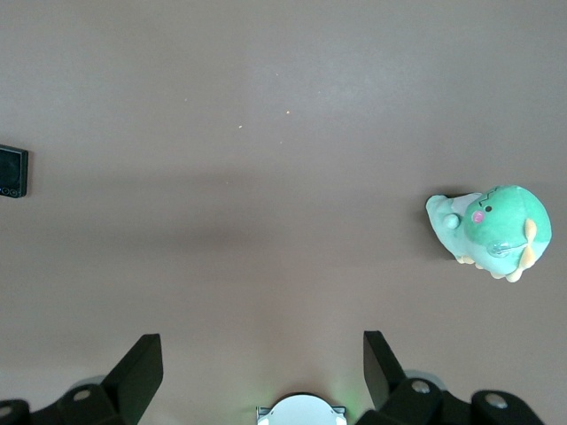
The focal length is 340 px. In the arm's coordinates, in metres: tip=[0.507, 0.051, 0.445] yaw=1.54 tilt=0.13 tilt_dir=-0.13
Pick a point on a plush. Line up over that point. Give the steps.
Plush: at (497, 229)
Where the gripper would land: (279, 186)
Error right in the image ~ 0.288 m
Error up in the image ~ -0.034 m
Image right, in the arm's axes = (cos(yaw), sin(yaw)) = (cos(1.54), sin(1.54)) = (0.031, 1.000)
Image up, in the arm's axes = (-sin(yaw), cos(yaw)) = (-1.000, 0.031)
Move = error right * image right + error up * image up = 0.288 * (0.031, 1.000) + (-0.034) * (-1.000, 0.031) = (0.043, 0.287) m
Goal = tip + move = (0.507, 0.051) + (0.043, 0.287) = (0.550, 0.338) m
Distance to move = sqrt(0.043**2 + 0.287**2) = 0.290 m
Already lined up (within 0.02 m)? 0.290 >= 0.02, so no
